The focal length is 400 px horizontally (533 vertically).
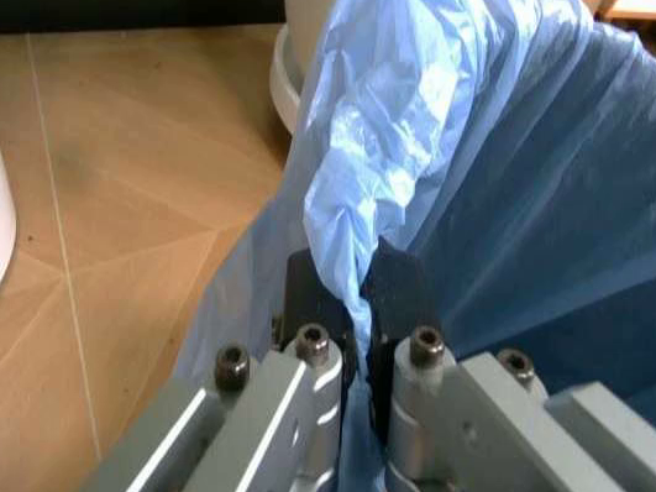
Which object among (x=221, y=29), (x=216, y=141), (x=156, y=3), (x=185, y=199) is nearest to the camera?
(x=185, y=199)

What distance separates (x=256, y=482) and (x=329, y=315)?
0.133 ft

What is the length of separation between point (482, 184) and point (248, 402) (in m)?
0.159

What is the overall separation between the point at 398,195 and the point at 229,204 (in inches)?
21.59

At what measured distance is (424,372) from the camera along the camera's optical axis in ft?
0.290

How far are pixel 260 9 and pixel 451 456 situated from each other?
37.94 inches

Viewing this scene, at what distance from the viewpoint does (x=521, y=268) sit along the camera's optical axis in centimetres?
22.3

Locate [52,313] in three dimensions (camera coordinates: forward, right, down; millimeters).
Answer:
(460, -328, 60)

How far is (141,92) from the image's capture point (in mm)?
704

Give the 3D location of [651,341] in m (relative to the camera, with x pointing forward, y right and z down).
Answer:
(0.207, 0.164, 0.036)

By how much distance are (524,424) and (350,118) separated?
7.3cm

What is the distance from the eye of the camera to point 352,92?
0.119 metres

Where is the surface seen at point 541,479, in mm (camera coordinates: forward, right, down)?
(60, 32, 26)

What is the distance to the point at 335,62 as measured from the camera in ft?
0.426

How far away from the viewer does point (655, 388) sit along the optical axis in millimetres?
207

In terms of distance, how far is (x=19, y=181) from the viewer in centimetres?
53.6

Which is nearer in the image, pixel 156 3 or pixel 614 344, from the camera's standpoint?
pixel 614 344

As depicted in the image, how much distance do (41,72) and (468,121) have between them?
760 millimetres

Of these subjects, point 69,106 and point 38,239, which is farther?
point 69,106

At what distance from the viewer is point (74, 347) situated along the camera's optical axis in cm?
44.8

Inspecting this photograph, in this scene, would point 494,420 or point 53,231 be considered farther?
point 53,231

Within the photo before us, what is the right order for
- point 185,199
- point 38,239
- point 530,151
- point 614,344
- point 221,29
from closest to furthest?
point 530,151
point 614,344
point 38,239
point 185,199
point 221,29

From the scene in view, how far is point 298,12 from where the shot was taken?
1.896 ft
